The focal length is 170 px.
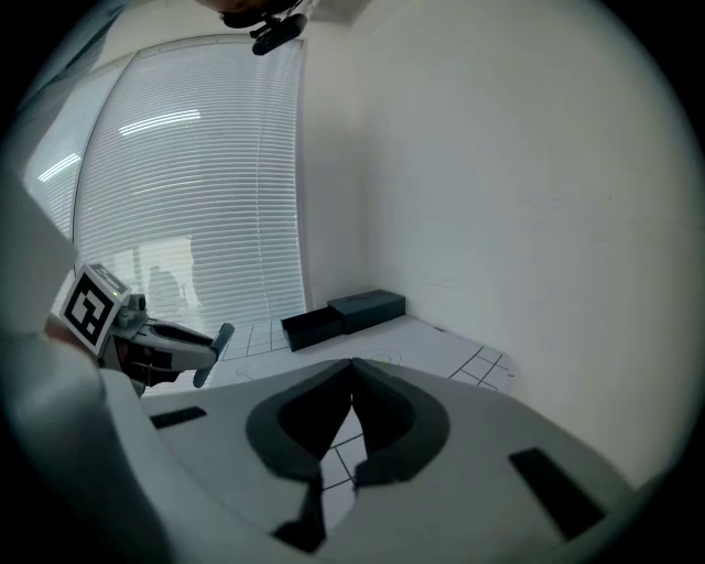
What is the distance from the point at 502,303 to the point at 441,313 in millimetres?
173

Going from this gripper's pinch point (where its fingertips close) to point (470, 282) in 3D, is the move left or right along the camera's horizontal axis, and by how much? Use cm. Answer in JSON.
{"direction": "right", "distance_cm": 29.1}

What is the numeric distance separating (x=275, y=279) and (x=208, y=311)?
0.958ft

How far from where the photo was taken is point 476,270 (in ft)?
1.109

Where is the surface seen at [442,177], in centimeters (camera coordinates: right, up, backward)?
(23.4, 27.0, -36.8)

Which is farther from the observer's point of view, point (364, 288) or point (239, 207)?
point (364, 288)

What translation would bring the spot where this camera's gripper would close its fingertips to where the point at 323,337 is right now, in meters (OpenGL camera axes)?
(-0.075, -0.103, -0.330)

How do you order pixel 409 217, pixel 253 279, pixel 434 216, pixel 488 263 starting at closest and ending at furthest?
pixel 488 263 < pixel 434 216 < pixel 409 217 < pixel 253 279

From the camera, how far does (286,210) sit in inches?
23.42

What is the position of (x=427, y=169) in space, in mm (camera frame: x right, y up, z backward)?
(211, 316, -398)

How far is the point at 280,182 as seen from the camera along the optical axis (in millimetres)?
565

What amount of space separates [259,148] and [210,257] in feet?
1.516

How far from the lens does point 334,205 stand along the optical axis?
64.3cm

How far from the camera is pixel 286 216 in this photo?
1.961 ft

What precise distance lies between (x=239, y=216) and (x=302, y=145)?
37.6 cm

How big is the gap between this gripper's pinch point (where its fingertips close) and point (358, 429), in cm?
18.2

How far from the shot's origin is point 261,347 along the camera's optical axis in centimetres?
41.3

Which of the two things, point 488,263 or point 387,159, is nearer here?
point 488,263

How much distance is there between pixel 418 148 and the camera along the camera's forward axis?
1.329 ft

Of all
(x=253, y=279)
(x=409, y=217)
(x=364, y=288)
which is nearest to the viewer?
(x=409, y=217)

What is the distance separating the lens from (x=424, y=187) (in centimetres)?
42.2

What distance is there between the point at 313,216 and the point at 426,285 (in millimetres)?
481

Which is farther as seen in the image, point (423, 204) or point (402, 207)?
point (402, 207)

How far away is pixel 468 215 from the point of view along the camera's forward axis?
1.089ft

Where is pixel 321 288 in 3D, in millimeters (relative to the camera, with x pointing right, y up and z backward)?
(-131, -31, -665)

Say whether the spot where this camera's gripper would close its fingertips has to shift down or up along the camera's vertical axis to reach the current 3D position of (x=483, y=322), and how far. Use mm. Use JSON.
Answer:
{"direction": "down", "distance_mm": 47}

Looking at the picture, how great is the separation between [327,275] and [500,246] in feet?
1.879
